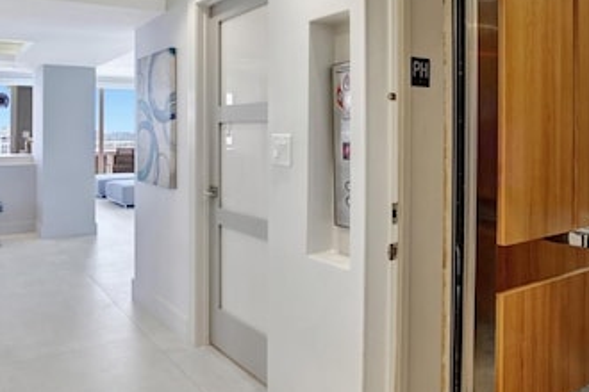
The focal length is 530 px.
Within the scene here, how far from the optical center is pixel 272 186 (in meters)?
2.31

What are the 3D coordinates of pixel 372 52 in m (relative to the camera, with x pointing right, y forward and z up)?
(0.26, 1.80, 0.50)

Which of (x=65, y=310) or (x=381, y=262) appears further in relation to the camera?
(x=65, y=310)

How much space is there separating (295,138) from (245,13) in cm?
111

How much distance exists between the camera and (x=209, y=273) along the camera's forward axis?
3.33 metres

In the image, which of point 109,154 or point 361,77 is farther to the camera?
point 109,154

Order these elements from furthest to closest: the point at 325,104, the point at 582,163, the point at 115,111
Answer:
the point at 115,111 → the point at 582,163 → the point at 325,104

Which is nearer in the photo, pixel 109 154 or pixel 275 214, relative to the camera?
pixel 275 214

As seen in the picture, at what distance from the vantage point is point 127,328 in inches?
143

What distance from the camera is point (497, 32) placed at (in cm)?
214

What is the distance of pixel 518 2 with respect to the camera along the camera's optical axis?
2228mm

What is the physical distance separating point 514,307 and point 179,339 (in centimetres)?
203

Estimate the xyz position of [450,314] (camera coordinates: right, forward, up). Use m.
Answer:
(0.57, 2.14, -0.43)

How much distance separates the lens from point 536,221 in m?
2.45

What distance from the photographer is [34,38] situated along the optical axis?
15.2 ft

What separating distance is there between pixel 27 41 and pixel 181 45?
261 cm

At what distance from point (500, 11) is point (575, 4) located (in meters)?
0.64

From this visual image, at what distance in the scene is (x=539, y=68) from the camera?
2.37 meters

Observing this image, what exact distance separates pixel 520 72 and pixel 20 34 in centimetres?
422

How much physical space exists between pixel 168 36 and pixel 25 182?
439 centimetres

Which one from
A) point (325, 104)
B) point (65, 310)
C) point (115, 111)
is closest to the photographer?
point (325, 104)

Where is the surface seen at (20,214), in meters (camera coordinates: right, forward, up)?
(-3.72, 6.78, -0.25)

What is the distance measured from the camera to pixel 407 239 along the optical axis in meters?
1.97
